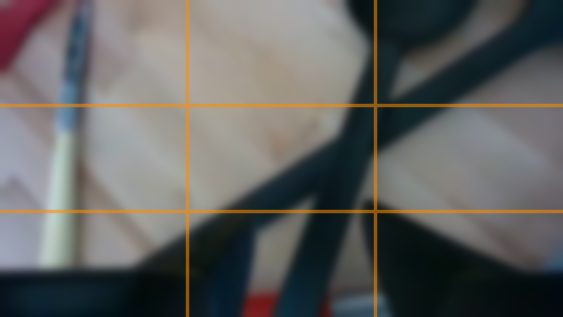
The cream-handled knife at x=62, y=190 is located 0.172 metres from the end effector's fingertips.
